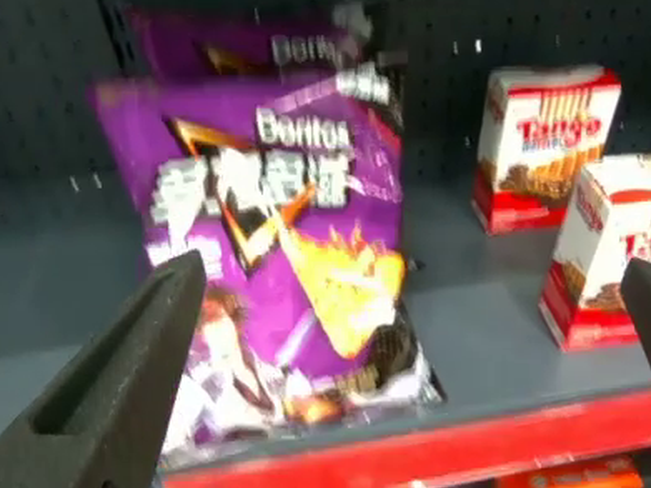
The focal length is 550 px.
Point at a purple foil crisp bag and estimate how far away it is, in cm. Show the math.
Pixel: (257, 157)
Edge pixels: (238, 79), (307, 429)
Size in the image = √((307 − 238)² + (429 − 79)²) = 357 px
True size ≈ 21.8 cm
Depth = focal length × true size / size in the image = 550 × 21.8 / 357 = 33.6 cm
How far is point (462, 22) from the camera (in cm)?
47.6
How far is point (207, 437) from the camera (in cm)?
33.1
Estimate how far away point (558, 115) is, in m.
0.444
